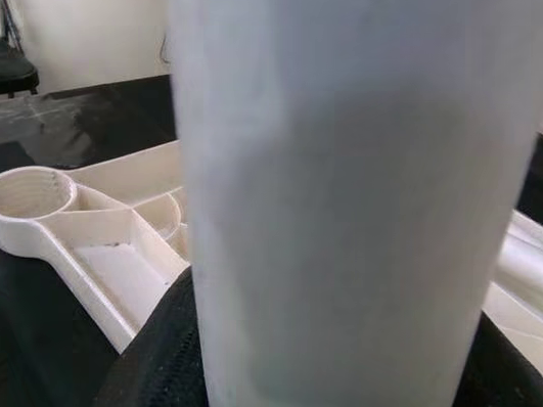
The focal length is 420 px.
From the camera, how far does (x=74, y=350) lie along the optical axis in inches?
8.94

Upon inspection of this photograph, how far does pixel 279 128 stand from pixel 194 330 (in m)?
0.04

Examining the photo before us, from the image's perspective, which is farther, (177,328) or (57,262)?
(57,262)

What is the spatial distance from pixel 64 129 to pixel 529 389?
42.0 centimetres

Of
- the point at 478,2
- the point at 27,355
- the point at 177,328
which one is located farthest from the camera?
the point at 27,355

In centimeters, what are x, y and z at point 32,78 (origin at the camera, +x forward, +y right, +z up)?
(87.6, -51.6, 27.0)

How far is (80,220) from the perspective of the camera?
0.27 metres

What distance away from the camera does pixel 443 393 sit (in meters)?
0.06

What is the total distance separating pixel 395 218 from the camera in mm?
52

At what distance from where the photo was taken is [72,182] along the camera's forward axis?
11.53 inches

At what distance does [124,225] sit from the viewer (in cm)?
28.1

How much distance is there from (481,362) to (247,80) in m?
0.06

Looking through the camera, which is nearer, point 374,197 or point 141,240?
point 374,197

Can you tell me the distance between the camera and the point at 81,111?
424 mm

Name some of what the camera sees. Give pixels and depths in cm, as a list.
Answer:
- leg [351, 194]: 5.0 cm
- open threaded socket [30, 192]: 28.5 cm

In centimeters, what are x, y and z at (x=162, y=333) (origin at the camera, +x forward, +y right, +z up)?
(6.5, -1.7, -2.1)

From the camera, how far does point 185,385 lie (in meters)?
0.06

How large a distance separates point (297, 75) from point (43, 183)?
297mm
